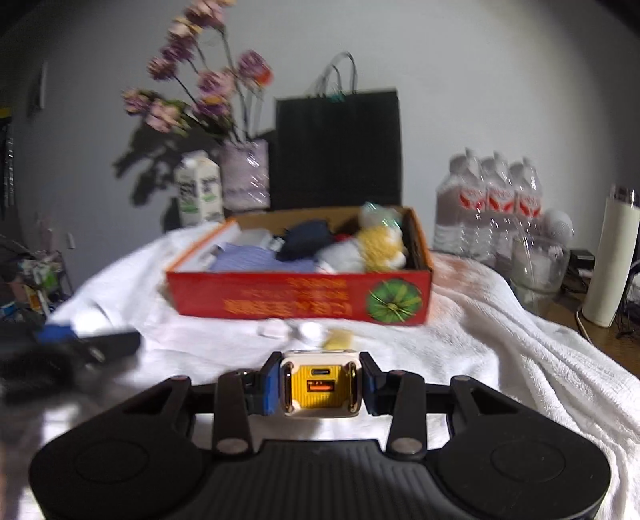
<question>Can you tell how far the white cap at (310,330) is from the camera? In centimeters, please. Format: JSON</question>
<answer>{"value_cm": 30.4}</answer>
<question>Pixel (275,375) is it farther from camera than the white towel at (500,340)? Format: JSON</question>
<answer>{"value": false}</answer>
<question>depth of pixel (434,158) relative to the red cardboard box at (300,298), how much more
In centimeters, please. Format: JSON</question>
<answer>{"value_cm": 21.9}</answer>
